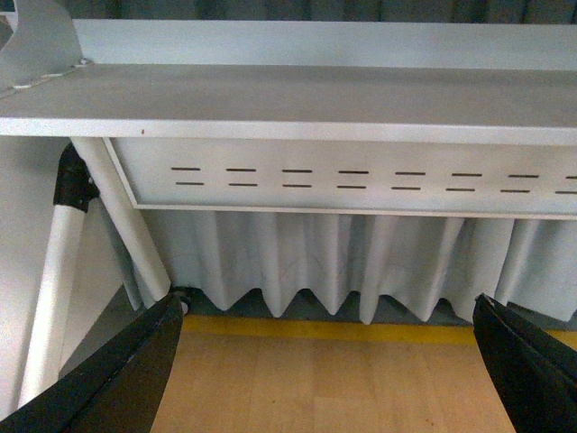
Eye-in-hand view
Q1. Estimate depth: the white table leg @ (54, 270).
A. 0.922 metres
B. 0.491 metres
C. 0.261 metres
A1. B

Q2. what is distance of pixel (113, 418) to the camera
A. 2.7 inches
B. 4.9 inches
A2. A

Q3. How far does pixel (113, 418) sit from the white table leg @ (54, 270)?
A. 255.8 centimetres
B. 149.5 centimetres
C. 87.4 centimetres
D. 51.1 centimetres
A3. D

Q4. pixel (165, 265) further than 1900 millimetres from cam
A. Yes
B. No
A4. B

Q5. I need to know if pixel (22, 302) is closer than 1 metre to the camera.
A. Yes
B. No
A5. A

